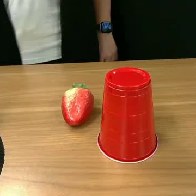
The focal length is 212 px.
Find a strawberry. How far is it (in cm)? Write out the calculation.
Location: (77, 105)
Edge pixels: (61, 105), (93, 105)
Apparent size = 93 - 61 = 32 px
True size ≈ 5.9 cm
Depth = focal length * true size / apparent size = 212 * 5.9 / 32 = 39.1 cm
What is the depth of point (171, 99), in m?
0.443
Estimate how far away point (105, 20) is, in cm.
67.9
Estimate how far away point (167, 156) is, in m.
0.310
